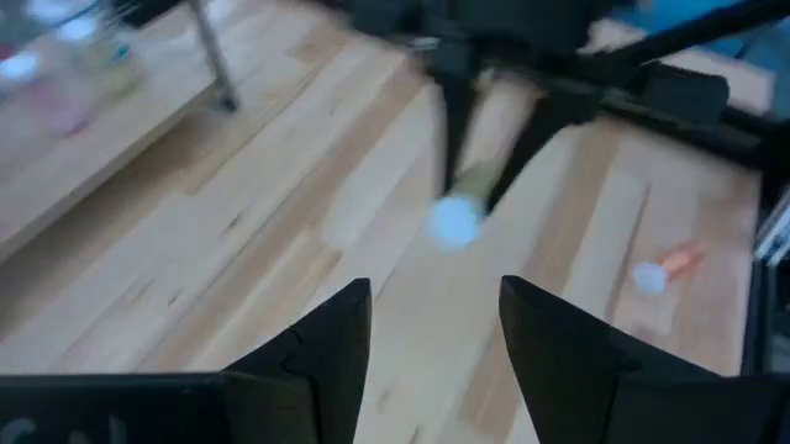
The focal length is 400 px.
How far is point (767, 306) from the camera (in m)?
0.337
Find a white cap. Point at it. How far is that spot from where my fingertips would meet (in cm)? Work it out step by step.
Where the fingertips would meet: pixel (436, 295), depth ≈ 11.0 cm
White cap: pixel (648, 273), depth ≈ 34.9 cm
Ahead = object depth − fingertip depth = 34.9 − 11.0 = 23.9 cm
Right of the fingertips ≈ 21.0 cm
Down from the fingertips ≈ 2.3 cm
Total distance = √(ahead² + right² + down²) = √(23.9² + 21.0² + 2.3²) = 31.9 cm
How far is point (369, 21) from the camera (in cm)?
20.3
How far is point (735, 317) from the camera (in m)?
0.331
